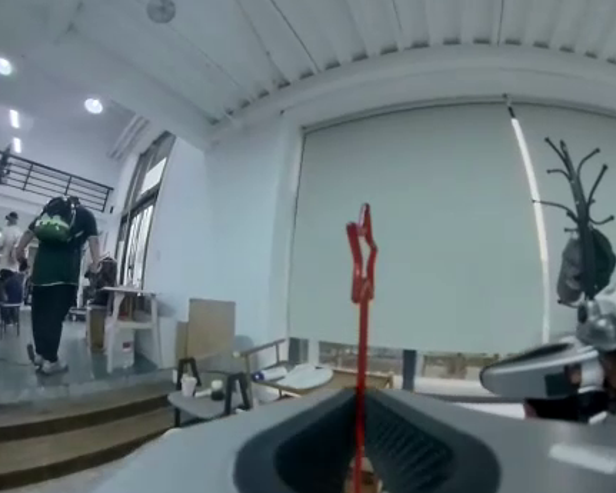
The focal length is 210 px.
[request] Estimate the distance from the camera to the spot at (299, 190). I need it in m.
[reply] 1.79
[request] Estimate the distance from the camera to the spot at (445, 365). I need it in m.
[reply] 1.07
[request] Estimate the distance from the camera to the spot at (222, 250). I need it in m.
[reply] 1.85
[request] Estimate the distance from the camera to the spot at (489, 196). I need it in m.
[reply] 1.04
[request] Estimate the distance from the camera to the spot at (312, 177). I need it in m.
[reply] 1.75
[request] Estimate the distance from the camera to the spot at (395, 342). I need it in m.
[reply] 1.15
[request] What is the depth value of the spot at (166, 276)? I need it in m.
[reply] 2.32
